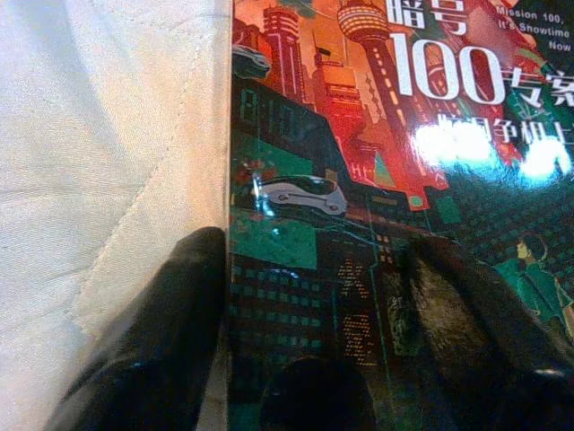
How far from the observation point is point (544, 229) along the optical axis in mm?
112

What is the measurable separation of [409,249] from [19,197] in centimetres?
10.2

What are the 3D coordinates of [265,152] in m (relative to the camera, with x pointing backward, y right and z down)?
(-0.101, -0.007, -0.018)

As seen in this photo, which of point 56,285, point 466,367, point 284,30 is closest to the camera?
point 466,367

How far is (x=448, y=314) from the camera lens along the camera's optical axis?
77 mm

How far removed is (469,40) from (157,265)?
127 millimetres

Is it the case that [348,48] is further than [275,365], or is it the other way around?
[348,48]

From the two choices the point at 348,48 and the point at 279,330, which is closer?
the point at 279,330

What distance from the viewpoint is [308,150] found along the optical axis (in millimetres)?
104

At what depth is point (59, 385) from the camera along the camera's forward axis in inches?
3.19

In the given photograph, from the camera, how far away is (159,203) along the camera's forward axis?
10.1 centimetres

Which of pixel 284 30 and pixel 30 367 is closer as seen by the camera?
pixel 30 367

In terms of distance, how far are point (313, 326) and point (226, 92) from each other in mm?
73

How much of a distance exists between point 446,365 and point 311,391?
0.029 m

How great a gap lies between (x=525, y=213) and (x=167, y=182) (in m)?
0.109

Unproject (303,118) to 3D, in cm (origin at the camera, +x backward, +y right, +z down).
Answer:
(-10.6, 0.4, -2.8)

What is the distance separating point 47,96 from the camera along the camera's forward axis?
0.104 m

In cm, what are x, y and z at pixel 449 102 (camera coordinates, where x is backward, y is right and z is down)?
(-11.9, 5.2, -3.7)

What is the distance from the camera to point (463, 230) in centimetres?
10.7

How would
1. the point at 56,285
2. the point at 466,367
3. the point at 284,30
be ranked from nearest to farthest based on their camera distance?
the point at 466,367 → the point at 56,285 → the point at 284,30

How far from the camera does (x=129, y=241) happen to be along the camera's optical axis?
96mm

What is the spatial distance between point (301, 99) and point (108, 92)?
58 mm

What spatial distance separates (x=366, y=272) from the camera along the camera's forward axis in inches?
3.77
